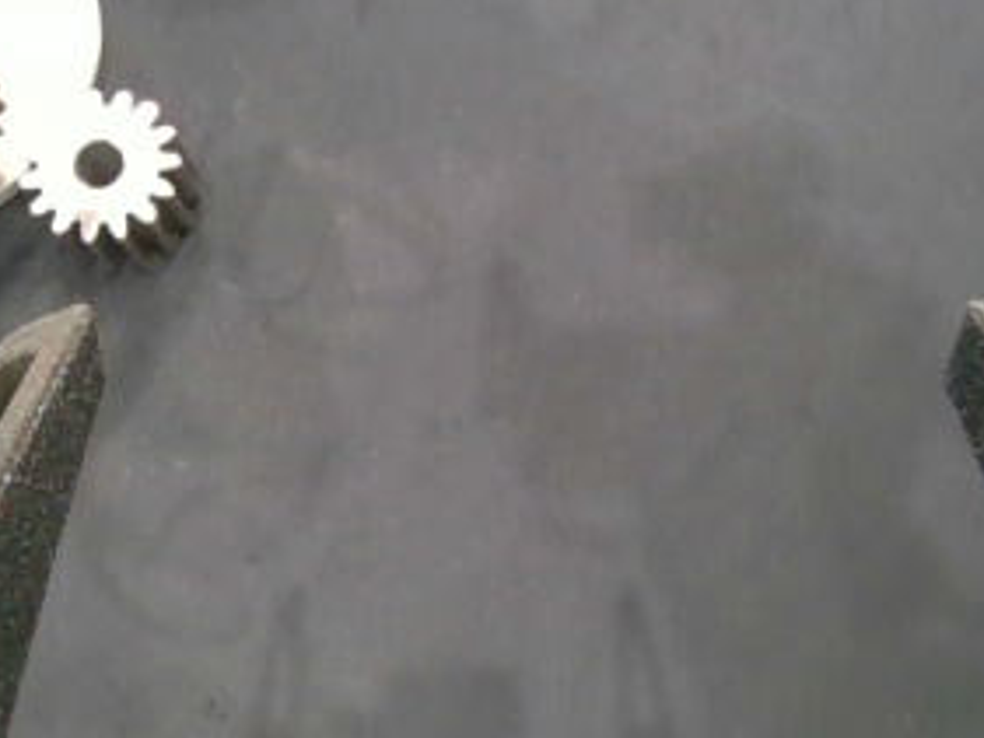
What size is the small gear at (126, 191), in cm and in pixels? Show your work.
True size ≈ 5.5 cm
Opposite edges: (56, 121), (178, 242)
Apparent size = √((178 - 56)² + (242 - 121)²) = 172 px
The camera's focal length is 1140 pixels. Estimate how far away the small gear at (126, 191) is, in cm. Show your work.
Depth = focal length · true size / apparent size = 1140 · 5.5 / 172 = 36.5 cm
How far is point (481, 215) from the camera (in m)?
0.378
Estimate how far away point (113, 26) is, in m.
0.395
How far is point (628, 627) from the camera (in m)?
0.350
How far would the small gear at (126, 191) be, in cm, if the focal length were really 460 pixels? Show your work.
Depth = focal length · true size / apparent size = 460 · 5.5 / 172 = 14.7 cm
